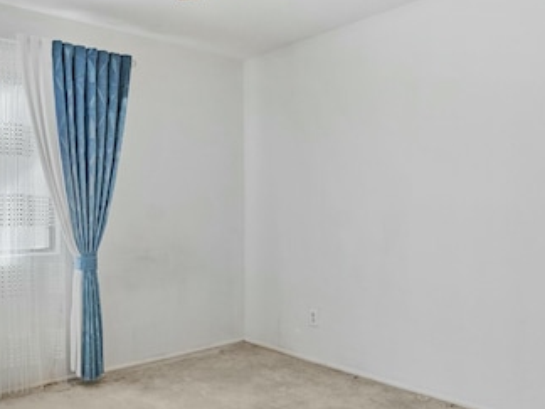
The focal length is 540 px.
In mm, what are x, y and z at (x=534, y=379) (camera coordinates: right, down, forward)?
(1355, 925, 3074)

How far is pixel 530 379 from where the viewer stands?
3.08 metres

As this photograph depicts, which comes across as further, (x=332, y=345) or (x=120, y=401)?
(x=332, y=345)

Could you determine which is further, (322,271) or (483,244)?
(322,271)

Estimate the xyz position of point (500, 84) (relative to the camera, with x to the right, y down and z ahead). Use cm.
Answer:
(124, -66, 320)

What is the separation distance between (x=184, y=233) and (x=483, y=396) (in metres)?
2.27

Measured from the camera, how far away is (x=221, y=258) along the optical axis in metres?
4.47

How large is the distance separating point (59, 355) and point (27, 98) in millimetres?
1657

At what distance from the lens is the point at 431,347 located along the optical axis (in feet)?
11.5

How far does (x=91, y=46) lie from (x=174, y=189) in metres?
1.21

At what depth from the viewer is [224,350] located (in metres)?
4.30

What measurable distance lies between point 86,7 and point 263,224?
2.16m

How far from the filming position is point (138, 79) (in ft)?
12.8

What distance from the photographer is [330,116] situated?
4043 mm

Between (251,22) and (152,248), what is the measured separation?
1.78 metres

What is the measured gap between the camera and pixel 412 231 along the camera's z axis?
359 centimetres

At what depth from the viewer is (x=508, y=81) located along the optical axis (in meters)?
3.17

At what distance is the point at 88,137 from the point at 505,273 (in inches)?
103

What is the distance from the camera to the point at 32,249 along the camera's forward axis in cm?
323

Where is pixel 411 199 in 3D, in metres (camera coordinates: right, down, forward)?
(0.86, -0.03, 3.60)

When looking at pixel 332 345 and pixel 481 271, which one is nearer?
pixel 481 271
